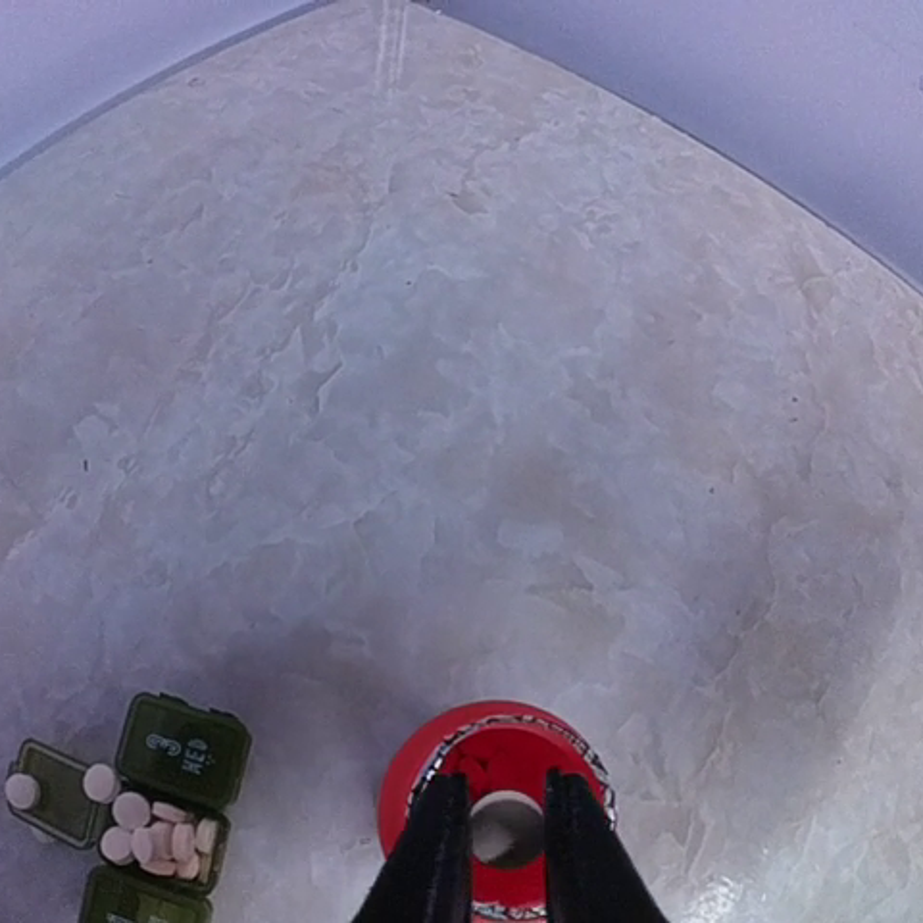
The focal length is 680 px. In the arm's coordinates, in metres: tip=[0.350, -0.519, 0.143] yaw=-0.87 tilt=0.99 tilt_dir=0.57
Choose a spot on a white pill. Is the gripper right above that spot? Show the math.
White pill: at (506, 833)
Spot straight below the gripper: (493, 800)
Gap right in the image ≈ 0.002 m
Gap up in the image ≈ -0.006 m
Image right, in the arm's axes = (cos(yaw), sin(yaw)) = (cos(-0.87), sin(-0.87)) = (0.645, -0.764)
Image up, in the arm's axes = (-sin(yaw), cos(yaw)) = (0.764, 0.645)
Move = gap right × image right + gap up × image up = 0.002 × (0.645, -0.764) + (-0.006) × (0.764, 0.645) = (-0.003, -0.005) m
Target = tip + move = (0.350, -0.519) + (-0.003, -0.005) = (0.347, -0.524) m
Distance to move = √((-0.003)² + (-0.005)²) = 0.006 m
Lined up (within 0.02 m)? 0.006 < 0.02, so yes
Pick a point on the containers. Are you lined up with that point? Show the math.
Containers: at (152, 818)
Spot straight below the gripper: (493, 800)
Gap right in the image ≈ -0.089 m
Gap up in the image ≈ -0.011 m
Image right, in the arm's axes = (cos(yaw), sin(yaw)) = (cos(-0.87), sin(-0.87)) = (0.645, -0.764)
Image up, in the arm's axes = (-sin(yaw), cos(yaw)) = (0.764, 0.645)
Move = gap right × image right + gap up × image up = -0.089 × (0.645, -0.764) + (-0.011) × (0.764, 0.645) = (-0.066, 0.061) m
Target = tip + move = (0.350, -0.519) + (-0.066, 0.061) = (0.284, -0.458) m
Distance to move = √((-0.066)² + 0.061²) = 0.090 m
Lined up (within 0.02 m)? 0.090 ≥ 0.02, so no
